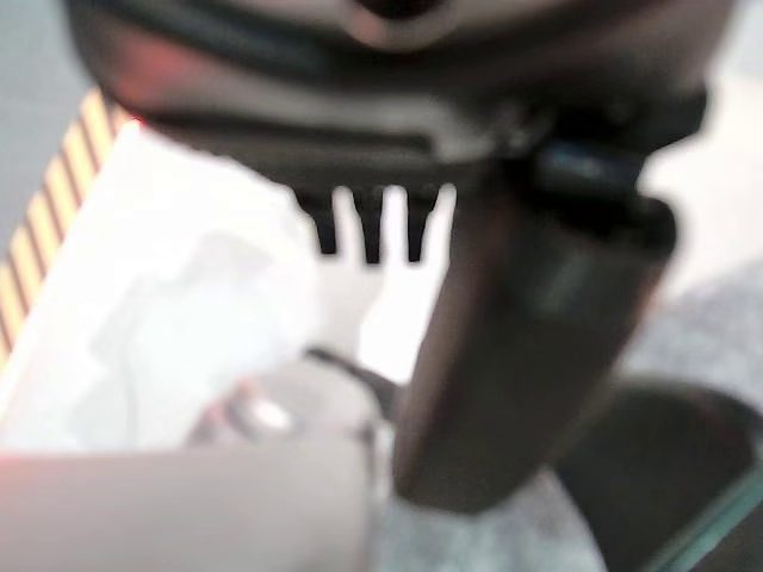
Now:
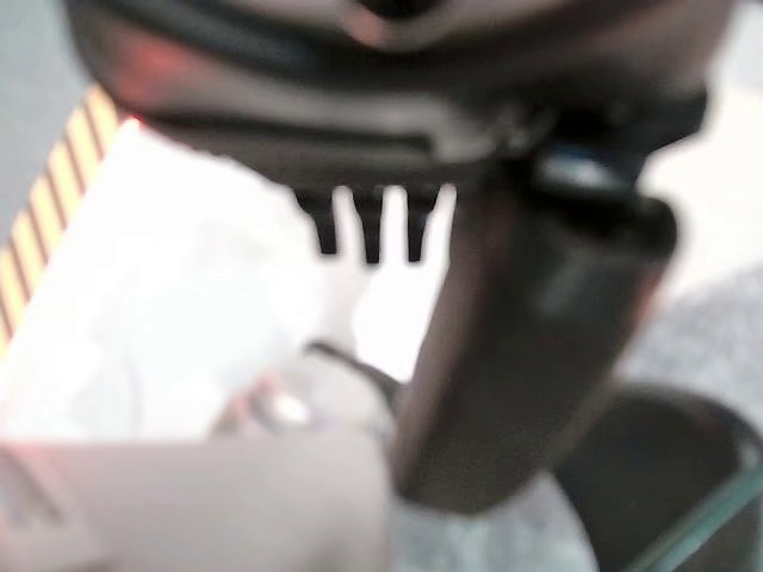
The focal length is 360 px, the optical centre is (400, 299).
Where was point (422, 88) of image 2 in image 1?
on the gripper
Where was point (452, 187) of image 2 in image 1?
on the gripper
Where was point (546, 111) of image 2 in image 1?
on the gripper
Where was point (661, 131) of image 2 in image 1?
on the gripper
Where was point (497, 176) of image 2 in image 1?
on the gripper
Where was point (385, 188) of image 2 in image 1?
on the gripper
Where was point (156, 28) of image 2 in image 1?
on the gripper
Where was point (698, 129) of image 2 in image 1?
on the gripper
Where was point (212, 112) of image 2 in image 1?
on the gripper
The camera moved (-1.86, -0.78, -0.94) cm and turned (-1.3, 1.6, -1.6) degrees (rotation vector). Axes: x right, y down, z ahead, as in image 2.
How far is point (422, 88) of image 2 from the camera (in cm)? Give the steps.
In image 1: it moves with the camera, so can't triangulate
Estimated depth ≈ 4.0 cm
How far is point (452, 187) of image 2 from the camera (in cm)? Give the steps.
In image 1: it moves with the camera, so can't triangulate
Estimated depth ≈ 6.2 cm
